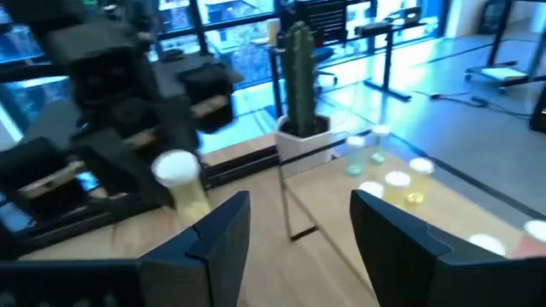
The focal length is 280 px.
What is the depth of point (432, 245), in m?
0.064
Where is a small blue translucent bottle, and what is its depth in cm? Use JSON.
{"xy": [355, 141], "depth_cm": 43.0}
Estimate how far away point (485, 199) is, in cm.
163.8
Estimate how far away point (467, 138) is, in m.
2.209
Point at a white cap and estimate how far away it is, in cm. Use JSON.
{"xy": [175, 166], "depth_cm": 19.3}
